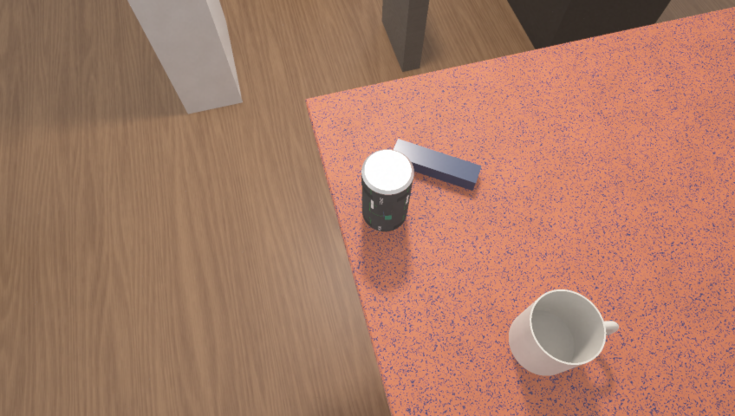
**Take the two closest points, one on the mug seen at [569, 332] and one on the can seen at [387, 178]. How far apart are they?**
roughly 19.9 centimetres

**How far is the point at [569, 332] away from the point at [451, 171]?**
roughly 27.2 centimetres

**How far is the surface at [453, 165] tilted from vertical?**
roughly 90°

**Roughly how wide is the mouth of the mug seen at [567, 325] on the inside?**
roughly 8.1 centimetres

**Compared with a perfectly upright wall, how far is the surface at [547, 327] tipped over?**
roughly 90°

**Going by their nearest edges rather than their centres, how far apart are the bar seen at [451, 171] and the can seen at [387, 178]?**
roughly 5.0 centimetres

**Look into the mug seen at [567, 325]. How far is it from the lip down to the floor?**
roughly 8.7 centimetres

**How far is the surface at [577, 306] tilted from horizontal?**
roughly 90°

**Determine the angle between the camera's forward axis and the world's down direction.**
roughly 26°

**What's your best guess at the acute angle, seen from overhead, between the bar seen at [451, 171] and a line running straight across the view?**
roughly 21°

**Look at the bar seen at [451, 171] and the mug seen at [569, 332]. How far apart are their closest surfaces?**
roughly 19.1 centimetres

